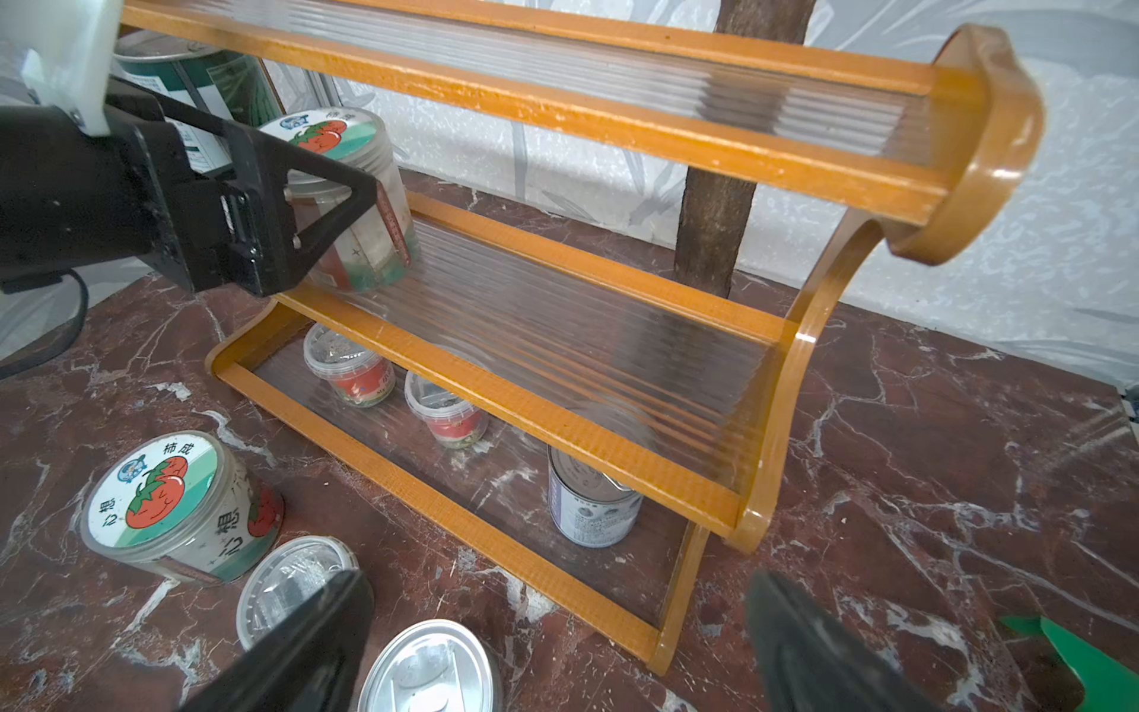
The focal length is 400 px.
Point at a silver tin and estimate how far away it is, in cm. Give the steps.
Location: (433, 671)
Endpoints: (373, 665), (495, 665)
Size in the image = 495 - 373 = 122 px
Real size ~ 7.1 cm
Distance from the camera = focal length * real size / size in the image = 400 * 7.1 / 122 = 23.3 cm
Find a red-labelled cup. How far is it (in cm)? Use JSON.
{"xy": [358, 372], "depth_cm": 34.8}
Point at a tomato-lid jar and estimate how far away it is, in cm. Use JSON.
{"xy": [180, 515], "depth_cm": 26.3}
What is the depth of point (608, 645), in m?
0.291
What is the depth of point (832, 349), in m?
0.458
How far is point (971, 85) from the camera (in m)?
0.117
